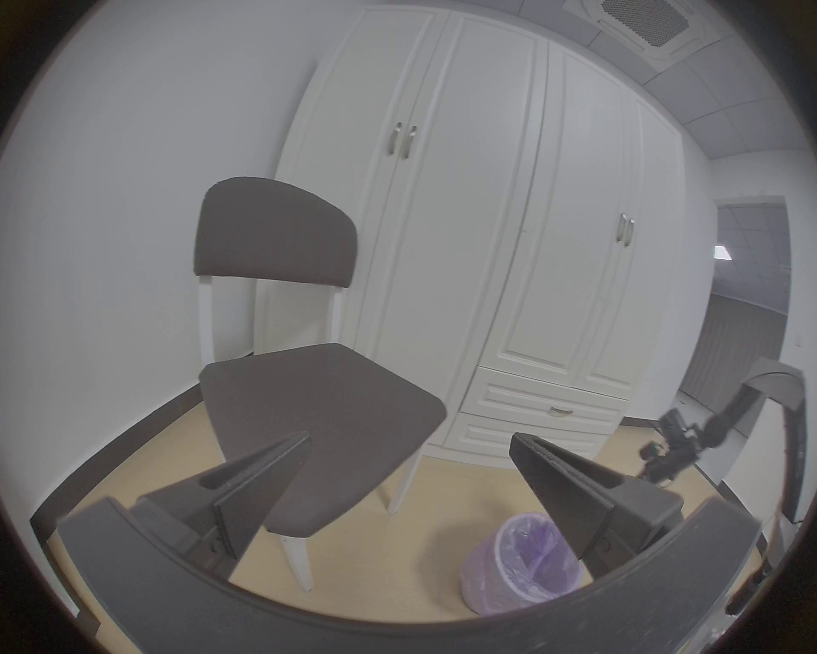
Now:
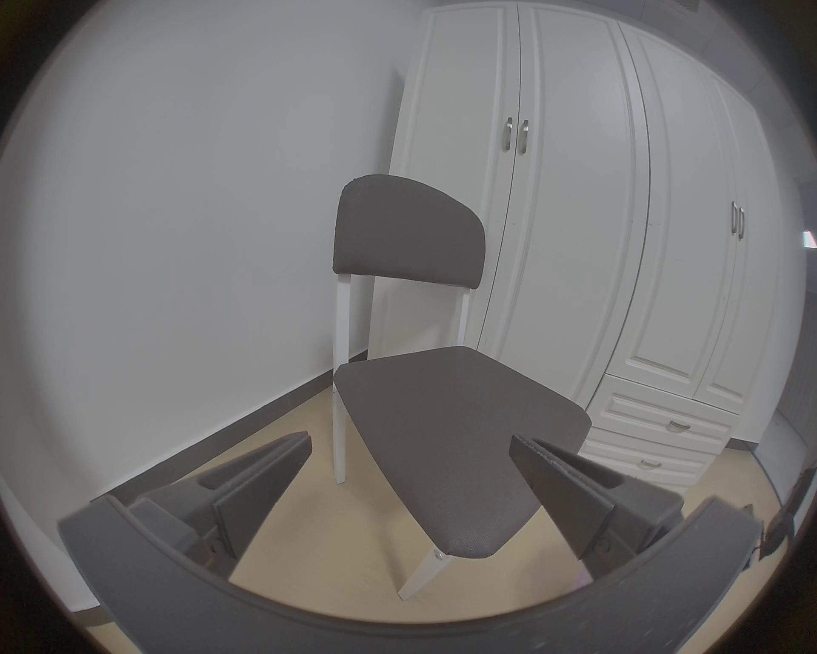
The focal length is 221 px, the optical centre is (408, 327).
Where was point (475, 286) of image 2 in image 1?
[347, 285]
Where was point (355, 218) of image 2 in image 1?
[216, 221]
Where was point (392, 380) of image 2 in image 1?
[250, 378]
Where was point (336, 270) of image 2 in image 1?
[197, 272]
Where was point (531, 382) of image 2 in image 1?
[393, 375]
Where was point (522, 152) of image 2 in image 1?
[405, 157]
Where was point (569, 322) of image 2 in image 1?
[439, 319]
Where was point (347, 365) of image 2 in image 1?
[213, 365]
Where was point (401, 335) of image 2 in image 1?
[283, 333]
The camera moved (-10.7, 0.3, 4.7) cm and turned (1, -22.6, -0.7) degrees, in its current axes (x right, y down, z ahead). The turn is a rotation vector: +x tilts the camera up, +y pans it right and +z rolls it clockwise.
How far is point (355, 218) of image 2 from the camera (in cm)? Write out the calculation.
Same point in image 1: (216, 221)
Lens distortion: too large to triangulate
Depth by eye ≈ 34.7 cm
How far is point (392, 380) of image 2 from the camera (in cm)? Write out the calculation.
Same point in image 1: (250, 378)
Lens distortion: too large to triangulate
Depth by eye ≈ 37.8 cm
